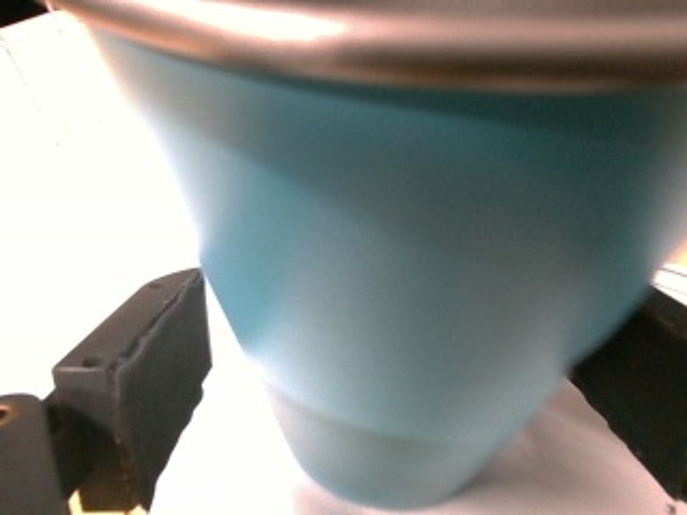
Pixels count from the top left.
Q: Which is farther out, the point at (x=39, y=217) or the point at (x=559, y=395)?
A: point at (x=39, y=217)
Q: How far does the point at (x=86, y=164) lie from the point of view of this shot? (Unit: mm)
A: 227
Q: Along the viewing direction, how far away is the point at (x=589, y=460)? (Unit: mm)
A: 125
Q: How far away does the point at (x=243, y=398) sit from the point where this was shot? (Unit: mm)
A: 140
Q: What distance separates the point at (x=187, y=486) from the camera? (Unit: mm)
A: 121
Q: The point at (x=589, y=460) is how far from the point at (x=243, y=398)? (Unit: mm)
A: 99
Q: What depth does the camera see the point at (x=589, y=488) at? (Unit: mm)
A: 120
